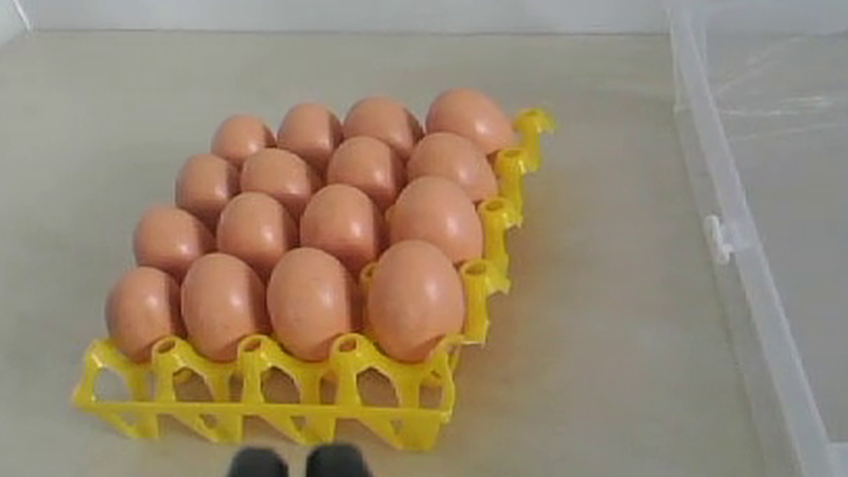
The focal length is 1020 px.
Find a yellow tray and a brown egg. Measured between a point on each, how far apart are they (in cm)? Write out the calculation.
Yellow tray: at (396, 400), depth ≈ 47.1 cm
Brown egg: at (415, 298), depth ≈ 44.9 cm
Difference in the image plane ≈ 4.8 cm
Depth difference = 47.1 - 44.9 = 2.2 cm
Straight-line distance = √(difference in the image plane² + depth difference²) = √(4.8² + 2.2²) = 5.3 cm
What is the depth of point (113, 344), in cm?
51.4
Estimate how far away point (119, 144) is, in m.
0.83
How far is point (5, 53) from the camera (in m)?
1.10
